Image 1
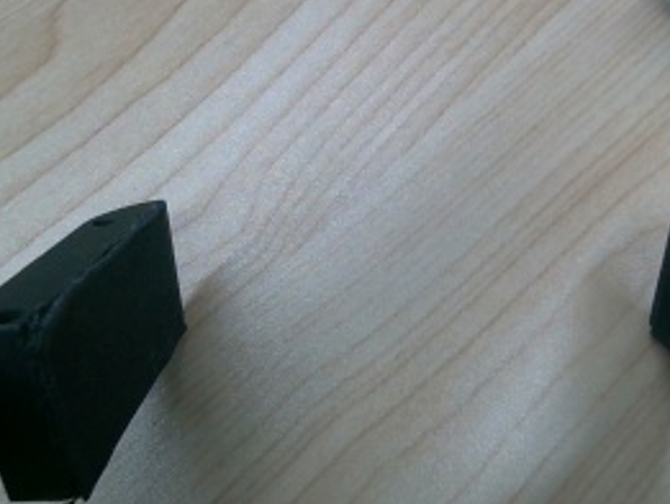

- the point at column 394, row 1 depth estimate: 5.0 inches
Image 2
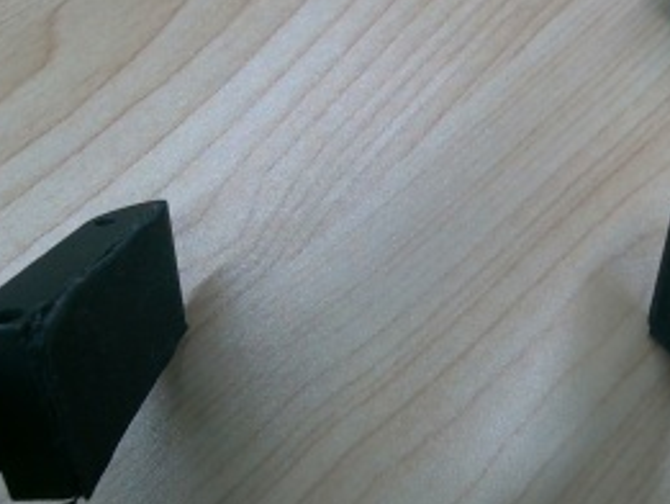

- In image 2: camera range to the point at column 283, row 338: 3.9 inches
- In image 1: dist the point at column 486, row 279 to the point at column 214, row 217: 2.1 inches
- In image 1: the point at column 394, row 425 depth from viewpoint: 3.7 inches
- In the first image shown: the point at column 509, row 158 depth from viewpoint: 4.3 inches
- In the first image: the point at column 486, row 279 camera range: 4.0 inches
